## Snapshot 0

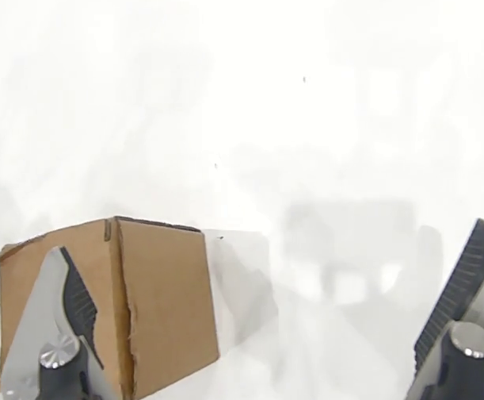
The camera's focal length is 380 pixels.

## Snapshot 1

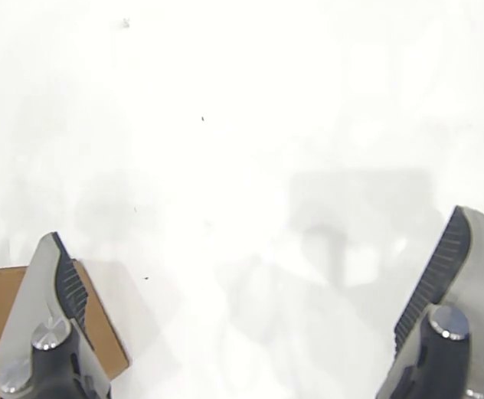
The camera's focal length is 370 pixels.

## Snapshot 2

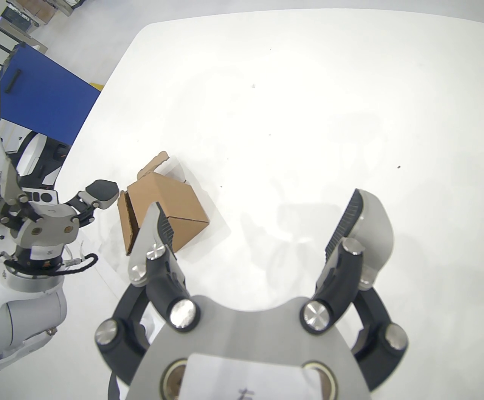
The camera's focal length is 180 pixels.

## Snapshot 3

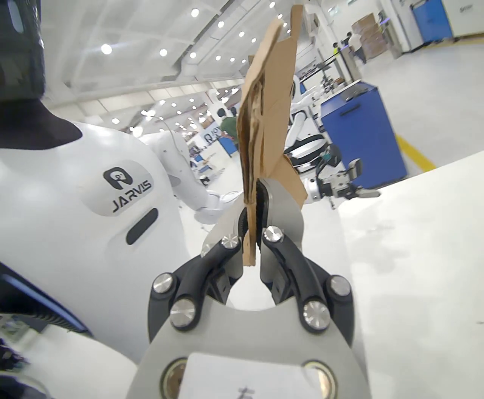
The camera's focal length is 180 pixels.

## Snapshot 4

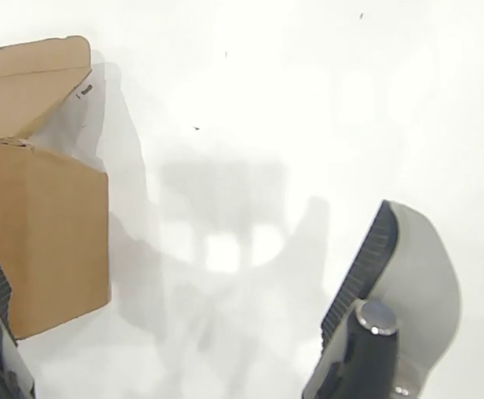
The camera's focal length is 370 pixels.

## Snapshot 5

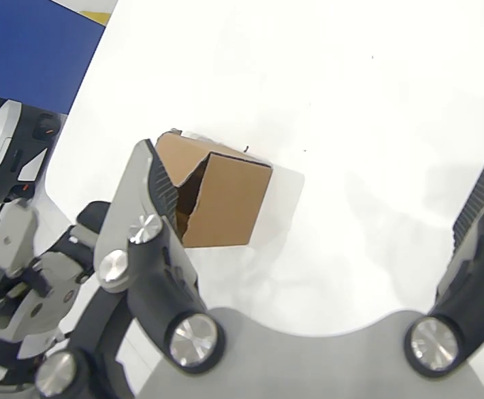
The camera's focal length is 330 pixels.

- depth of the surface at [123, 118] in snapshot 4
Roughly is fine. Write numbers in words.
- twenty-two centimetres
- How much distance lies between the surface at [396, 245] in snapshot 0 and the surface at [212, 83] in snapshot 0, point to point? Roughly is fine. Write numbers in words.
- sixteen centimetres
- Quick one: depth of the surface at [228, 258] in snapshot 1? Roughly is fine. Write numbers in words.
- twenty-two centimetres
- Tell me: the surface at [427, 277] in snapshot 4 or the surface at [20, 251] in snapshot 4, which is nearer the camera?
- the surface at [427, 277] in snapshot 4
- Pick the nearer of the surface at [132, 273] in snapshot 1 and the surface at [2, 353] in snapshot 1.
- the surface at [2, 353] in snapshot 1
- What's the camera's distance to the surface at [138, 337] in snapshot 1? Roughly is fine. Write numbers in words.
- twenty-four centimetres
